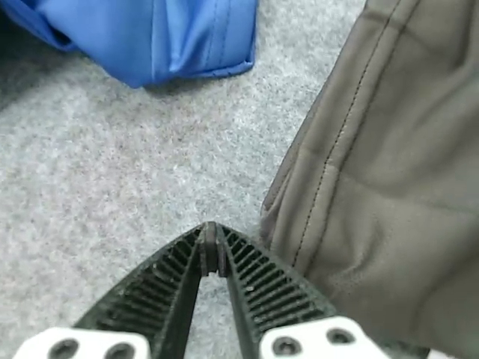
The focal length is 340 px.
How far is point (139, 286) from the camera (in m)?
0.091
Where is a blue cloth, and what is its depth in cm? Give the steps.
Position in the image: (164, 38)
Edge pixels: (48, 44), (254, 44)
Apparent size = 254 − 48 = 206 px
True size ≈ 8.8 cm
Depth = focal length × true size ÷ apparent size = 340 × 8.8 ÷ 206 = 14.5 cm
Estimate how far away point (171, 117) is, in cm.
15.0
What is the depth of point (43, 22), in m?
0.139
